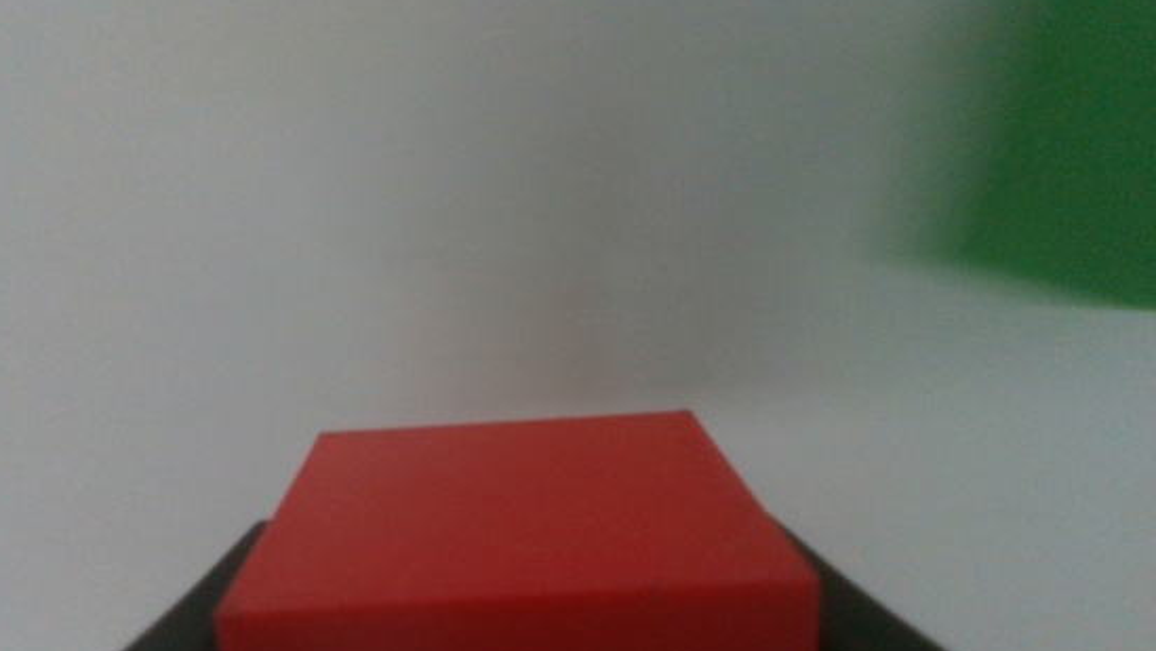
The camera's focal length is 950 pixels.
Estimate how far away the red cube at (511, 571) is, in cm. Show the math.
True size ≈ 5.6 cm
Opposite edges: (238, 571), (813, 571)
Size in the image = 813 - 238 = 575 px
Depth = focal length · true size / size in the image = 950 · 5.6 / 575 = 9.3 cm
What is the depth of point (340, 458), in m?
0.128
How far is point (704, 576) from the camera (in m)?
0.091
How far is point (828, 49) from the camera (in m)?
0.161
